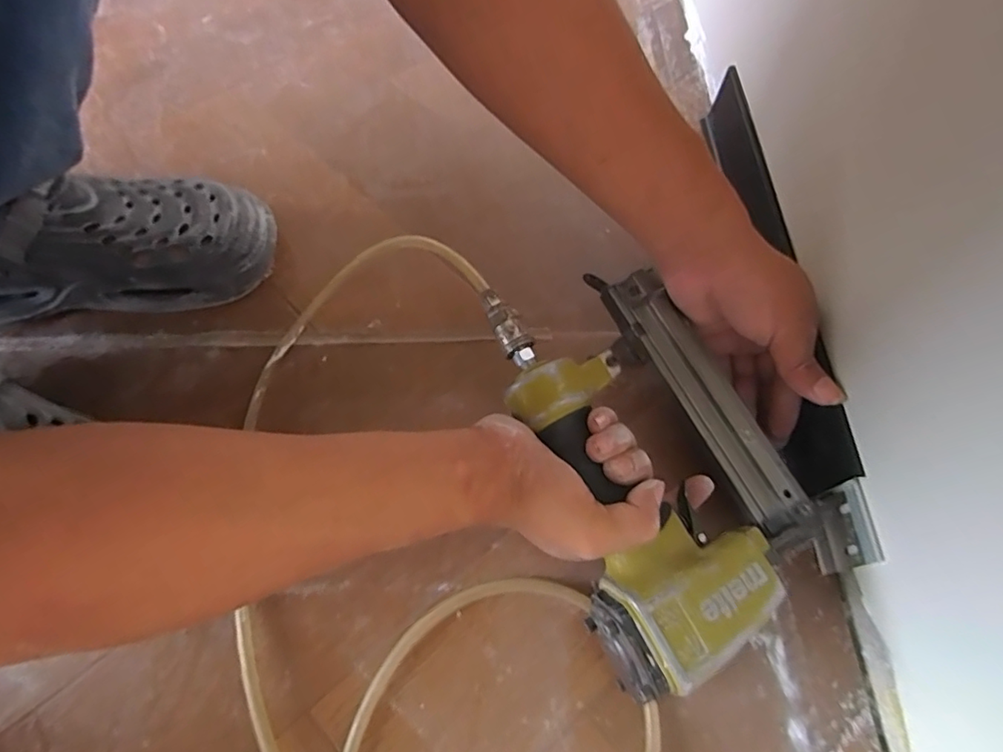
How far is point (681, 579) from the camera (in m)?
0.32
